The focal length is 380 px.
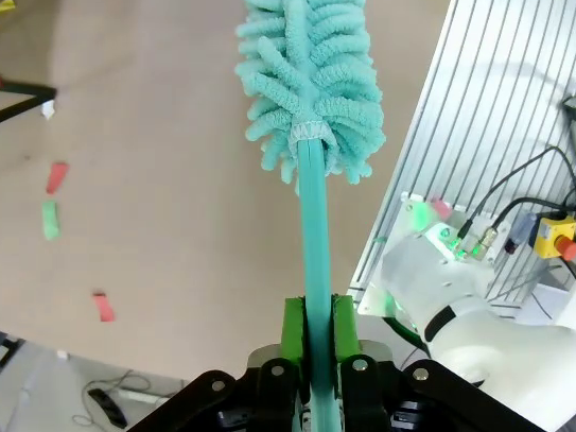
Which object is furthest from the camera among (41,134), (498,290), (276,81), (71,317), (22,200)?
(498,290)

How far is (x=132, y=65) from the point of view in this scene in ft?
1.159

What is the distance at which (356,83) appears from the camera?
0.463 feet

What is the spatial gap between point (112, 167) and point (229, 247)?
6.56 inches

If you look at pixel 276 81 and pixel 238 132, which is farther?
pixel 238 132

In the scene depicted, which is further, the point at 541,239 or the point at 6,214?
the point at 541,239

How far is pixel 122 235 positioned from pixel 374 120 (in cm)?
38.0

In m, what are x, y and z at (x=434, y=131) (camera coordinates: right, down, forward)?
(0.225, -0.130, 0.555)

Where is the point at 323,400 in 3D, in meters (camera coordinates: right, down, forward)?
(0.012, 0.066, 0.126)

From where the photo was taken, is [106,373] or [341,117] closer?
[341,117]

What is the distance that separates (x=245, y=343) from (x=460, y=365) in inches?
11.64

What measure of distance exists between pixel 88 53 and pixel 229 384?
1.242 feet

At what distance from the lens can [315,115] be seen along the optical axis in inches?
5.44

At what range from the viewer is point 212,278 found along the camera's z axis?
47.4 centimetres

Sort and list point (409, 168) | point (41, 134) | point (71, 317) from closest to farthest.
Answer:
point (41, 134) < point (71, 317) < point (409, 168)

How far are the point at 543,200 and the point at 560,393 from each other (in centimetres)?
42.6

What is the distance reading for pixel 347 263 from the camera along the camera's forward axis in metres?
0.482

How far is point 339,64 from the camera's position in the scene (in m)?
0.138

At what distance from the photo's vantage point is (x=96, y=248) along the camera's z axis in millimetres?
441

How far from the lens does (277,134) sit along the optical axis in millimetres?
149

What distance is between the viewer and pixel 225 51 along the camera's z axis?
358 millimetres

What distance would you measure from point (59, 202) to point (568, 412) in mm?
636

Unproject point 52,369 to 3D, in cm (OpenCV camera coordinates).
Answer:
(-129.1, 84.6, 171.5)
